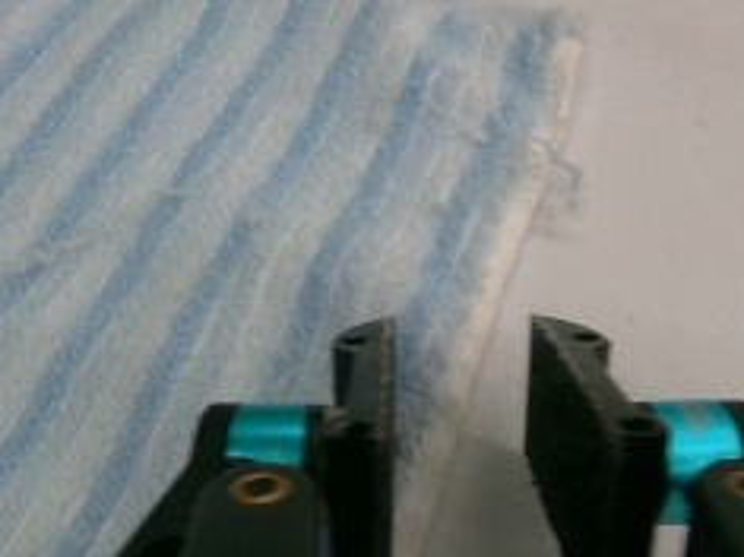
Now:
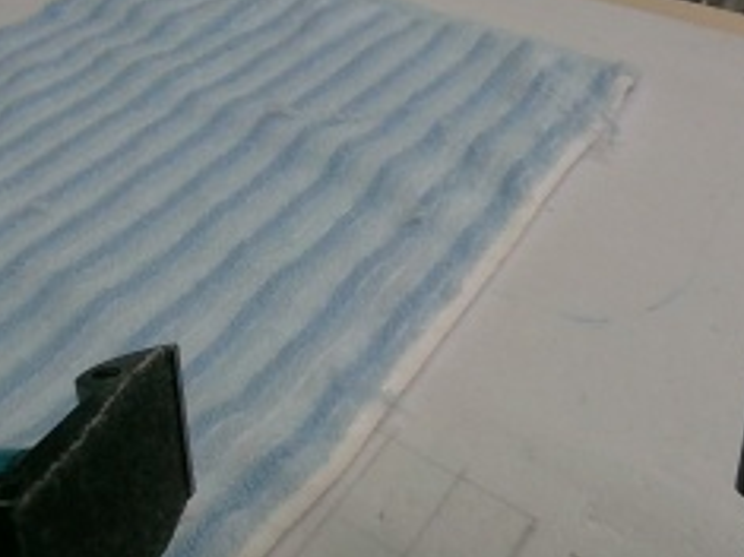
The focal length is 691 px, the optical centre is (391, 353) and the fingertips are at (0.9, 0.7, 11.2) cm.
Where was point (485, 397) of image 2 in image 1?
out of view
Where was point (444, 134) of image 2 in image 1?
[255, 240]
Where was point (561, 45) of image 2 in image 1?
out of view
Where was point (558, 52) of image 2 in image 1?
[438, 2]
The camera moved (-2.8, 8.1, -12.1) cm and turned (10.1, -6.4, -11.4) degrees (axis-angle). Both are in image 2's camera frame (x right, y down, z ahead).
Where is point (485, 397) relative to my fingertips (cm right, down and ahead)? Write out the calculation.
In image 1: out of view, so can't triangulate
Estimated depth: about 17.8 cm
Right of the camera = (x - centre x) * depth / focal length = (485 - 391) * 17.8 / 691 = 2.4 cm
Down from the camera = (y - centre y) * depth / focal length = (397 - 353) * 17.8 / 691 = 1.1 cm
From the fingertips = (right, down, depth) - fingertips = (2.4, 1.1, 17.8) - (0.9, 0.7, 11.2) = (1.5, 0.4, 6.6) cm
If I closed now, would that point be between the fingertips? no
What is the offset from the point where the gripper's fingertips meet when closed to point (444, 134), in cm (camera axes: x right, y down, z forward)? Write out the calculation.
In image 1: (255, 240)
Lens distortion: small
Corrected for the turn = (255, 240) rotated by (-10.1, 6.4, 11.4) degrees = (347, 347)
Parallax in y = 347 - 134 = 213 px
Pixels from centre = 347 - 353 = -6 px
Depth = (focal length * move down - pixels from centre * move ahead) / parallax = (691 * 8.1 - (-6) * (-12.1)) / 213 = (5597.1 - 72.6) / 213 = 5524.5 / 213 = 25.9 cm
Right of the camera = (x - centre x) * depth / focal length = (444 - 391) * 25.9 / 691 = 2.0 cm
Down from the camera = (y - centre y) * depth / focal length = (134 - 353) * 25.9 / 691 = -8.2 cm
From the fingertips = (right, down, depth) - fingertips = (2.0, -8.2, 25.9) - (0.9, 0.7, 11.2) = (1.1, -8.9, 14.7) cm
If I closed now, would that point be between the fingertips? no
